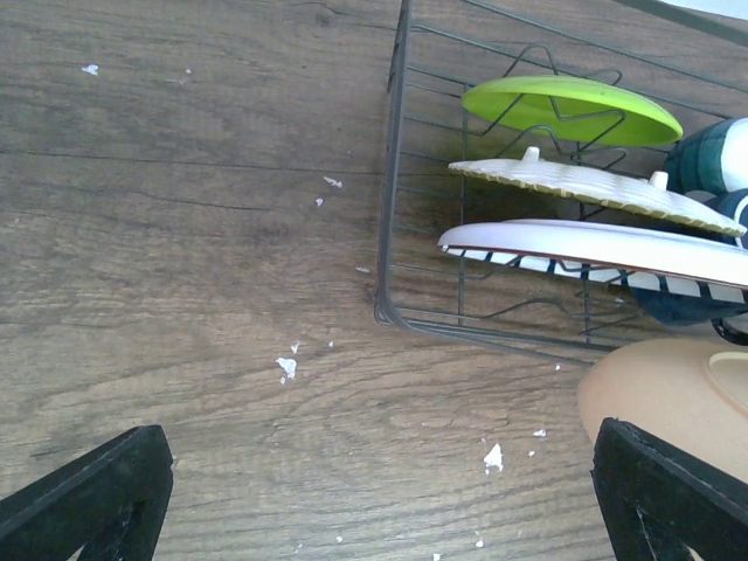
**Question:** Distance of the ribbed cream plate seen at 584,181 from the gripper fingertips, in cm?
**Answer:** Around 19.1 centimetres

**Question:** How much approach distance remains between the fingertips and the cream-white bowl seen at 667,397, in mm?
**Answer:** Around 55 millimetres

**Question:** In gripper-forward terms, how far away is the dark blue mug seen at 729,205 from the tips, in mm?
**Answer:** Around 228 millimetres

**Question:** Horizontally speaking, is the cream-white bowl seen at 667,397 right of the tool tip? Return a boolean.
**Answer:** True

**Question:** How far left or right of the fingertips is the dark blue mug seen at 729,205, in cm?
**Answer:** 23.6 centimetres to the right

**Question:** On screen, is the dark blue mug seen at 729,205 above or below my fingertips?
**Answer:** Above

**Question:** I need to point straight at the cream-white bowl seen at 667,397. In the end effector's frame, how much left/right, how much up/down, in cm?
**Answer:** 10.0 centimetres to the right / 3.0 centimetres down

